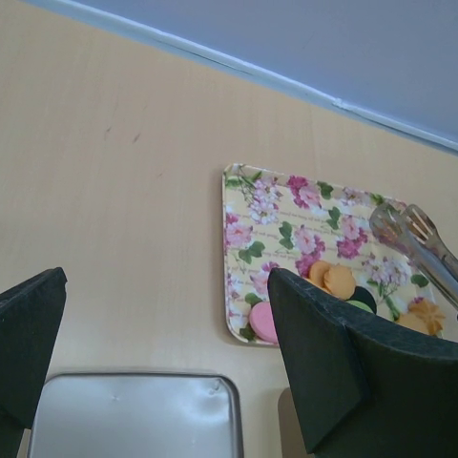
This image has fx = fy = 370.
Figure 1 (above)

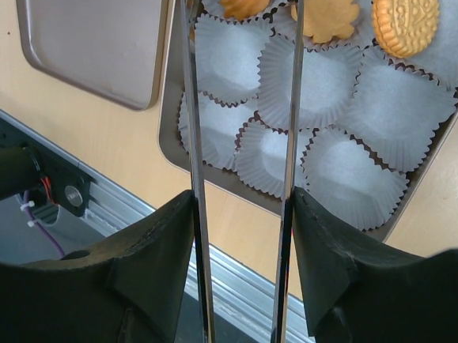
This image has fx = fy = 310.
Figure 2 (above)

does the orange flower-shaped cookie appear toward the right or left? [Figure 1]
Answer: right
